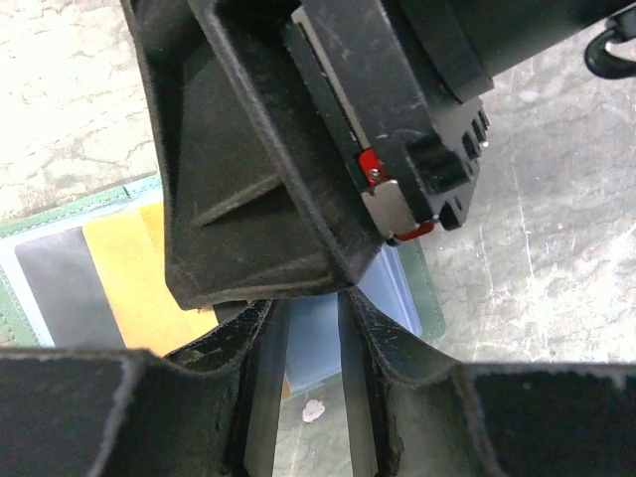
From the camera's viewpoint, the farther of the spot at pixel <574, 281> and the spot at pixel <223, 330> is the spot at pixel <574, 281>.
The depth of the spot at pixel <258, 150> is 3.2 in.
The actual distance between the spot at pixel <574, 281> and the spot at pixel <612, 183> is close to 2.1 in.
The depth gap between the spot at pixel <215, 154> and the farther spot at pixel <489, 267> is 3.5 in.
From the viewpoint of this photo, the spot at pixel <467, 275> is 7.0 in away.
